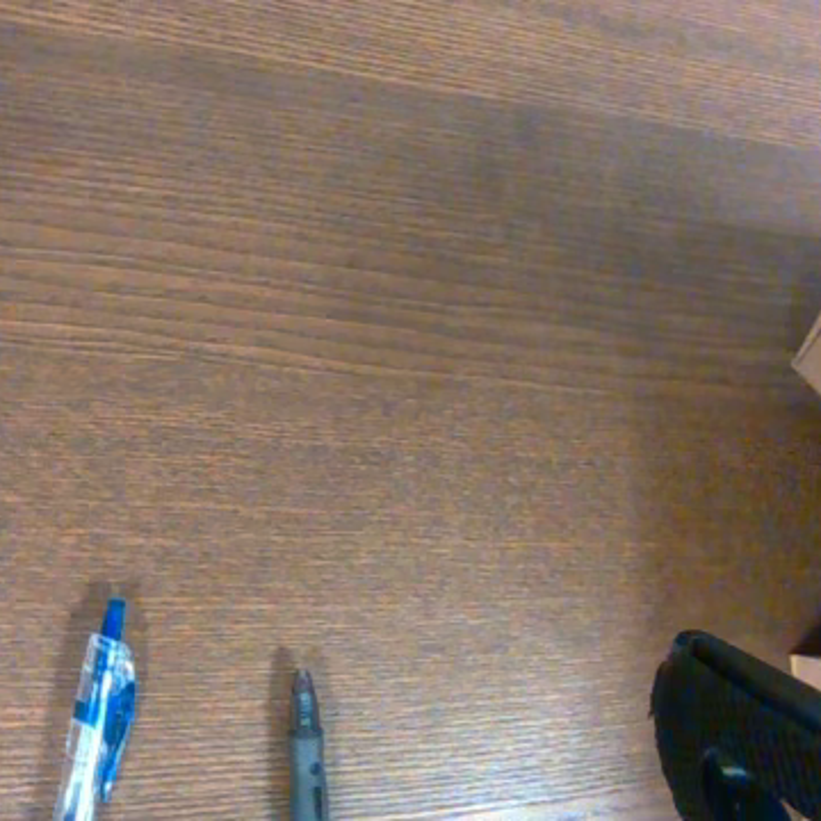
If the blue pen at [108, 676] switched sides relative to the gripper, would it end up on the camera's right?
Yes
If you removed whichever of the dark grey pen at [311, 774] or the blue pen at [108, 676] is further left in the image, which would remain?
The dark grey pen
